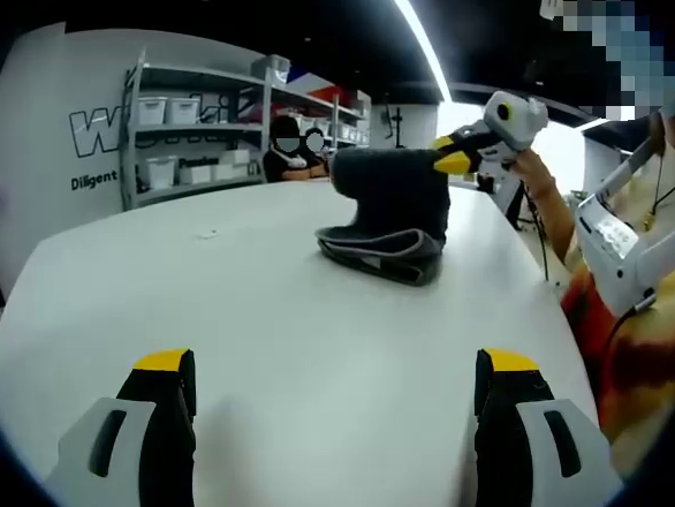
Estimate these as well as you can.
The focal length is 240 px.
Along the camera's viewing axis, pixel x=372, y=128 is 5.53 m out.
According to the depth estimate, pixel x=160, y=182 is 1.70 m from the camera.
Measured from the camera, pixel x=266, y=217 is 0.56 m away.
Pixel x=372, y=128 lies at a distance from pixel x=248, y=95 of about 3.73 m.
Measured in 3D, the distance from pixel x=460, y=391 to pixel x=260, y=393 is 0.13 m.
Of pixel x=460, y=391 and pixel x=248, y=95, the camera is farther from pixel x=248, y=95.
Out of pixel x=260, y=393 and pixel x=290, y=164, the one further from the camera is pixel x=290, y=164.
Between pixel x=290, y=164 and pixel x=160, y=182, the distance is 1.25 m.
